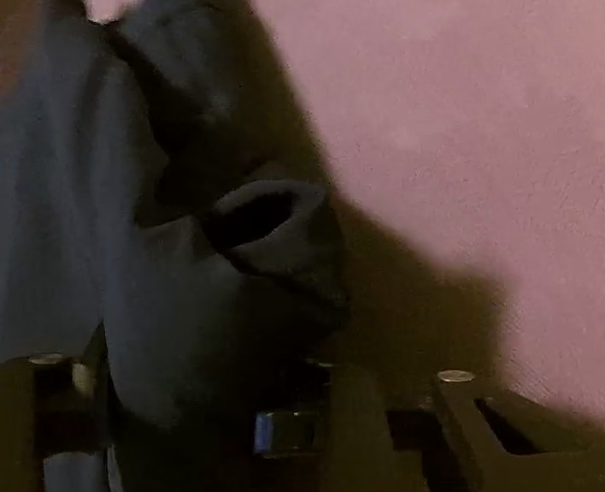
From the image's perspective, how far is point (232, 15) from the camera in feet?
0.849

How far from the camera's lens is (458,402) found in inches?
3.50

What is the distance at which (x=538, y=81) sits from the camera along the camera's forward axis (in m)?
0.150

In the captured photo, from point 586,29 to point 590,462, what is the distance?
11.2cm

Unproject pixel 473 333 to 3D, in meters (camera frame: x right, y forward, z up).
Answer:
(0.041, 0.146, -0.021)

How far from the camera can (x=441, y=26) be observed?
0.585 ft

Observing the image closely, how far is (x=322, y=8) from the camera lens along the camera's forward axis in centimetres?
22.1

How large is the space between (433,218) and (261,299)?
6.4 cm

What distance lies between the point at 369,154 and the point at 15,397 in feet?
0.424

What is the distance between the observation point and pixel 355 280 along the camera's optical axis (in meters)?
0.176

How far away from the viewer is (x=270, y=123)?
215 millimetres

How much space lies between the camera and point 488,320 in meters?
0.144

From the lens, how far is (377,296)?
0.556 ft

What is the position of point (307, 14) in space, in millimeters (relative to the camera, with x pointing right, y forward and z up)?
(4, 226, 84)

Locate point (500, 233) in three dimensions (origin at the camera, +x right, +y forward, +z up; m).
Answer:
(0.048, 0.148, 0.002)

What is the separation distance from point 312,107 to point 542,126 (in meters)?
0.085

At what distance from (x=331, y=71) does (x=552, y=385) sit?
0.126 meters
